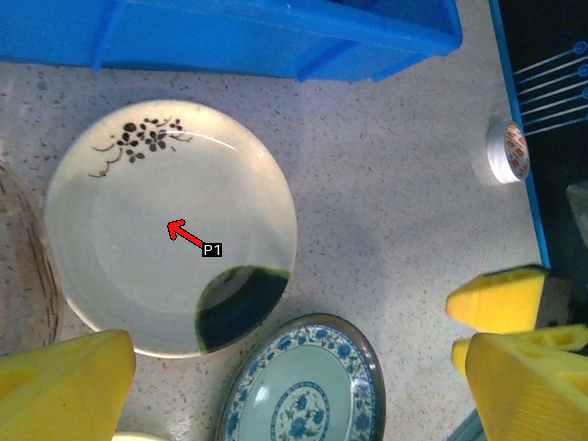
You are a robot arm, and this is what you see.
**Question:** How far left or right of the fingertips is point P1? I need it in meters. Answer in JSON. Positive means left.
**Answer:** {"left_m": 0.079}

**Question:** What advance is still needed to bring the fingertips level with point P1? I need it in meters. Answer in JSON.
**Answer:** {"result_m": 0.125}

